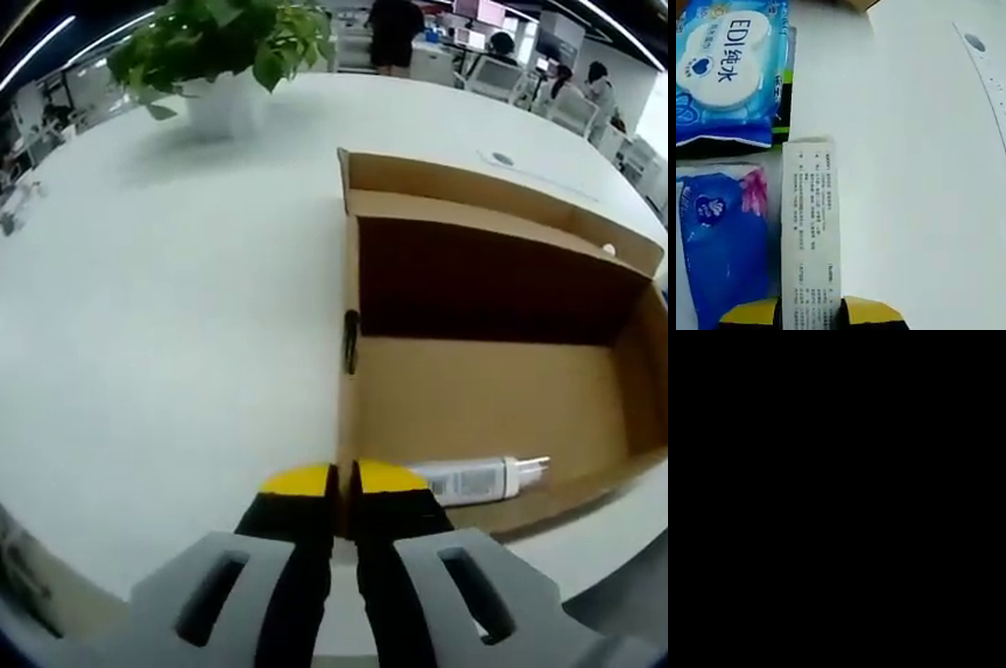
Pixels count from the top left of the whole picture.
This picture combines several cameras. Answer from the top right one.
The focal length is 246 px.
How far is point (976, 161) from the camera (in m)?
0.208
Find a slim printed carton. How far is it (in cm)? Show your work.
Position in the image: (810, 250)
Opposite edges: (781, 255), (839, 255)
Span in pixels = 839 - 781 = 58 px
Actual span ~ 2.7 cm
Distance from the camera = focal length * actual span / span in pixels = 246 * 2.7 / 58 = 11.5 cm
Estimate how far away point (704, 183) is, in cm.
12.4
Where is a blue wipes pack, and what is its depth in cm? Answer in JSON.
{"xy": [717, 68], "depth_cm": 16.3}
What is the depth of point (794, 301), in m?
0.102
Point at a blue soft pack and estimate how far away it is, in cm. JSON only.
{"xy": [687, 243], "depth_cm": 10.6}
